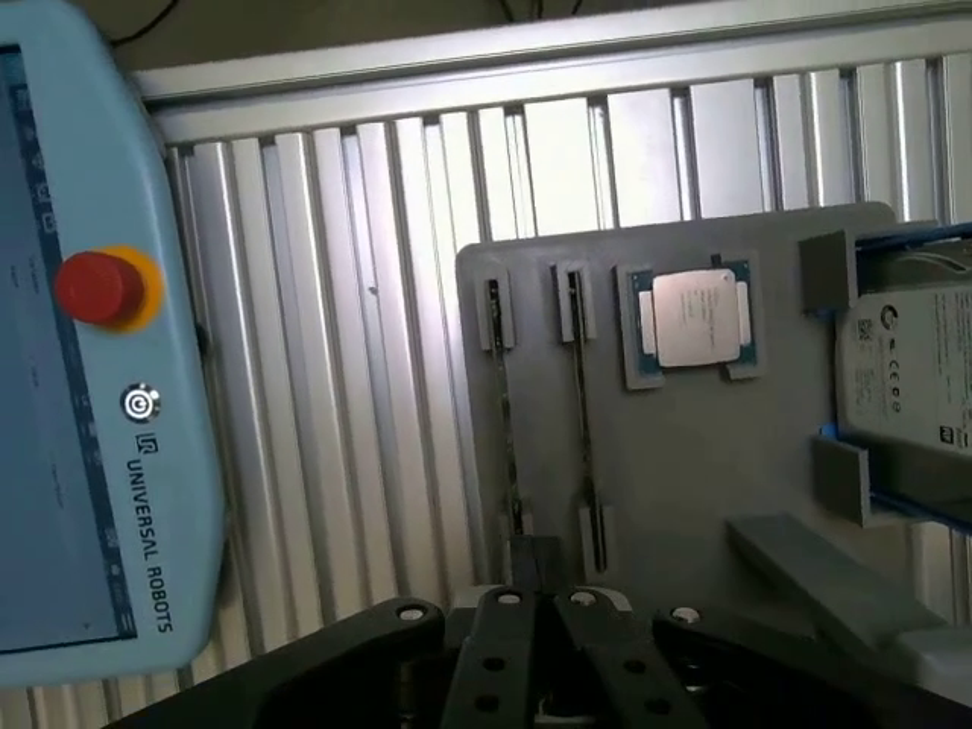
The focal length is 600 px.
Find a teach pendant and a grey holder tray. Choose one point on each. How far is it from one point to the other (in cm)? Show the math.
Teach pendant: pixel (91, 457), depth ≈ 26.4 cm
Grey holder tray: pixel (684, 486), depth ≈ 28.8 cm
Difference in the image plane ≈ 27.2 cm
Depth difference = 28.8 - 26.4 = 2.4 cm
Total distance = √(difference in the image plane² + depth difference²) = √(27.2² + 2.4²) = 27.3 cm
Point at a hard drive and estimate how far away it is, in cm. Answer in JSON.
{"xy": [912, 372], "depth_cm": 22.7}
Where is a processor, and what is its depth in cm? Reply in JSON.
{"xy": [697, 319], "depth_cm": 27.0}
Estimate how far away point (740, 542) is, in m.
0.276
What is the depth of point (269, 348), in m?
0.298
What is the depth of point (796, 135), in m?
0.284
